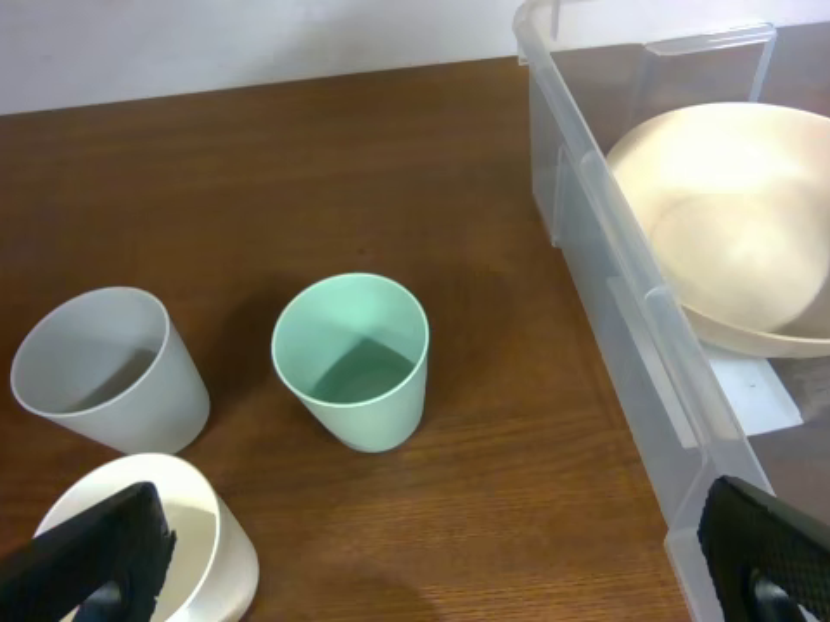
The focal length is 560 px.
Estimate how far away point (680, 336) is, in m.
0.203
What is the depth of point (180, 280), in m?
0.413
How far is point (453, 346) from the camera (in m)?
0.364
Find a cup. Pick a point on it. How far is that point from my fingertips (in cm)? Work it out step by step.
Where the fingertips would meet: pixel (434, 511), depth ≈ 9.5 cm
Cup: pixel (102, 377), depth ≈ 32.8 cm
Ahead = object depth - fingertip depth = 32.8 - 9.5 = 23.3 cm
Right of the fingertips ≈ -19.7 cm
Down from the fingertips ≈ 0.5 cm
Total distance = sqrt(ahead^2 + right^2 + down^2) = sqrt(23.3^2 + (-19.7)^2 + 0.5^2) = 30.5 cm
